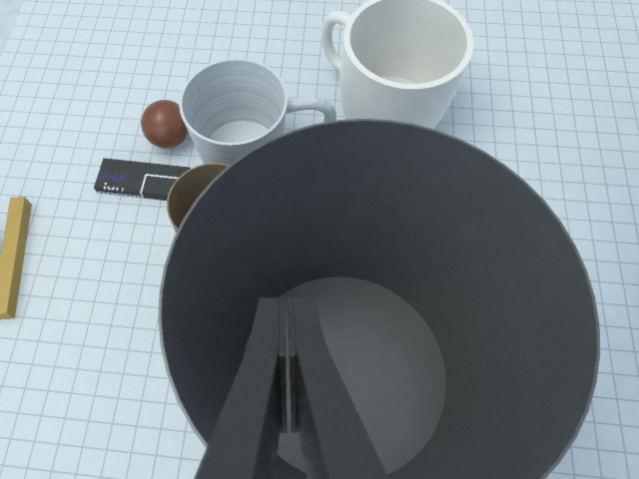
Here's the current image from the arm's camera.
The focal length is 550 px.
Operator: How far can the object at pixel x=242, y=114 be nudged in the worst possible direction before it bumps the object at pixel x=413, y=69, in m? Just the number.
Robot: 0.016
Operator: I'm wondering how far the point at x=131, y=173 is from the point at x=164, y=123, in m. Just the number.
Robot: 0.053
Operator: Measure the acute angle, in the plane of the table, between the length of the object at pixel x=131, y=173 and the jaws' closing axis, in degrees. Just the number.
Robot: 9
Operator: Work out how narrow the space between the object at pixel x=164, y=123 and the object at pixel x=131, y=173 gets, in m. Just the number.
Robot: 0.015
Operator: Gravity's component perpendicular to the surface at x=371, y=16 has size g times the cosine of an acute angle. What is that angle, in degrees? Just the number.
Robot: 90
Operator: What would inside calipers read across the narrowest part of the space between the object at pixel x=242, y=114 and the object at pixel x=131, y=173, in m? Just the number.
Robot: 0.012
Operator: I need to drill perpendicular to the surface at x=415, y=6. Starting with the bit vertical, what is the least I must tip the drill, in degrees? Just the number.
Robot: 90
